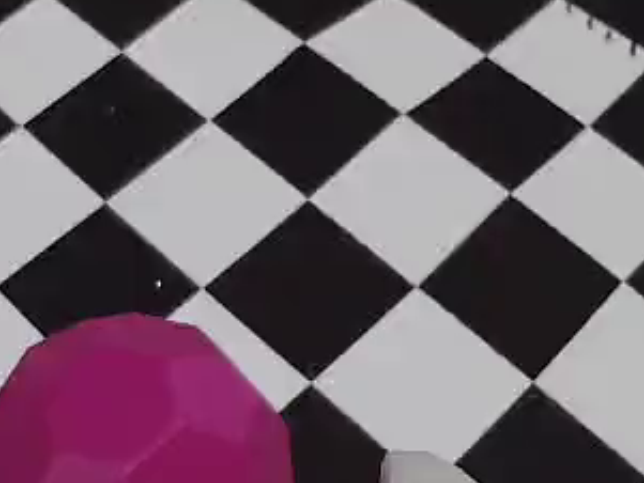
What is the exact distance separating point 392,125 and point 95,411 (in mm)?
76

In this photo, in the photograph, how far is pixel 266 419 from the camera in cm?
11.7

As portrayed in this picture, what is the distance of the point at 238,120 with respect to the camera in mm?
170

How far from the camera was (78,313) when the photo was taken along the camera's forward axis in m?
0.152

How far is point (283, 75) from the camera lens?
6.89 inches

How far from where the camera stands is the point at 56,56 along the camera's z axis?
177 mm

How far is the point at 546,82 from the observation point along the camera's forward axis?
17.6 cm

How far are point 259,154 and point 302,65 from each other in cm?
1.8

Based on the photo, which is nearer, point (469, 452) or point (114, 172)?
point (469, 452)

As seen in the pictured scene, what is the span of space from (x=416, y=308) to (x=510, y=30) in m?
0.054

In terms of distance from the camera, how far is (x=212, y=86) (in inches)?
6.82

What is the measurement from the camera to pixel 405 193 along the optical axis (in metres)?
0.163

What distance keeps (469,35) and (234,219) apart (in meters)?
0.050

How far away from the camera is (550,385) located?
0.147 metres

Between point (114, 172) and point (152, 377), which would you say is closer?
point (152, 377)

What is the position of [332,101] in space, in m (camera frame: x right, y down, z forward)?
(0.002, -0.021, 0.172)

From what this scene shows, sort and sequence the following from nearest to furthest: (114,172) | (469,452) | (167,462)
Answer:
(167,462)
(469,452)
(114,172)

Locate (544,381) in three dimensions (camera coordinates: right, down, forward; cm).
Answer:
(2.8, 1.8, 14.7)

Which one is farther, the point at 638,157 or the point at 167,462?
the point at 638,157

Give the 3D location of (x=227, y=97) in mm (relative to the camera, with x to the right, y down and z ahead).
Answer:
(-14, -21, 172)

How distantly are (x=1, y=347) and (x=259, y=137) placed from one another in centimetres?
4.8

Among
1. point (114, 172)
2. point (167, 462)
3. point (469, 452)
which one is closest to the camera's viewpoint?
point (167, 462)
